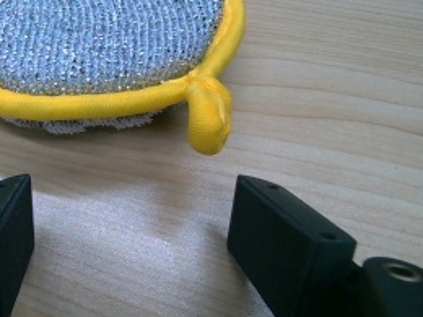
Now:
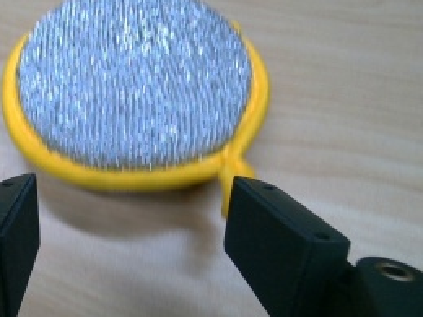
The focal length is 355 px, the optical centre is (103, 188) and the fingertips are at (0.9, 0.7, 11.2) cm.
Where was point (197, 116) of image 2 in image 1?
[158, 32]
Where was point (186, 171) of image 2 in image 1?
[144, 93]
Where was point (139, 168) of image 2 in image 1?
[83, 90]
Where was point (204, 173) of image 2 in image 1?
[166, 94]
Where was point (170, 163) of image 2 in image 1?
[123, 85]
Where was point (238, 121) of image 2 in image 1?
[208, 41]
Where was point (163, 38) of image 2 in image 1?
out of view
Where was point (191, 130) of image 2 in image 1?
[149, 49]
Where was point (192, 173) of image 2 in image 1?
[152, 94]
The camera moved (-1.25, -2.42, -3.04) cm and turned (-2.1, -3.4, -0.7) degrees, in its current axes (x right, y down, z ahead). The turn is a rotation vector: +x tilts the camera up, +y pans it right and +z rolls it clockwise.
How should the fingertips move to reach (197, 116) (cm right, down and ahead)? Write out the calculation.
Match in image 1: (158, 32)
Lens distortion: small
With the camera's turn undone = (158, 32) rotated by (2.1, 3.4, 0.7) degrees = (183, 15)
Parallax in y = 15 - 116 = -101 px
Pixels from centre = 15 - 188 = -173 px
Depth = (focal length × move down - pixels from centre × move ahead) / parallax = (355 × (-2.42) - (-173) × (-3.04)) / (-101) = (-859.1 - 525.92) / (-101) = -1385.02 / (-101) = 13.7 cm
Right of the camera = (x - centre x) × depth / focal length = (197 - 103) × 13.7 / 355 = 3.6 cm
Down from the camera = (y - centre y) × depth / focal length = (116 - 188) × 13.7 / 355 = -2.8 cm
From the fingertips = (right, down, depth) - fingertips = (3.6, -2.8, 13.7) - (0.9, 0.7, 11.2) = (2.7, -3.5, 2.5) cm
Is that point where the fingertips would close? no
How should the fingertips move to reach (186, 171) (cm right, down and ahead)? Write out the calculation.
Match in image 1: (144, 93)
Lens distortion: small
With the camera's turn undone = (144, 93) rotated by (2.1, 3.4, 0.7) degrees = (167, 79)
Parallax in y = 79 - 171 = -92 px
Pixels from centre = 79 - 188 = -109 px
Depth = (focal length × move down - pixels from centre × move ahead) / parallax = (355 × (-2.42) - (-109) × (-3.04)) / (-92) = (-859.1 - 331.36) / (-92) = -1190.46 / (-92) = 12.9 cm
Right of the camera = (x - centre x) × depth / focal length = (186 - 103) × 12.9 / 355 = 3.0 cm
Down from the camera = (y - centre y) × depth / focal length = (171 - 188) × 12.9 / 355 = -0.6 cm
From the fingertips = (right, down, depth) - fingertips = (3.0, -0.6, 12.9) - (0.9, 0.7, 11.2) = (2.1, -1.3, 1.7) cm
Is that point where the fingertips would close? no
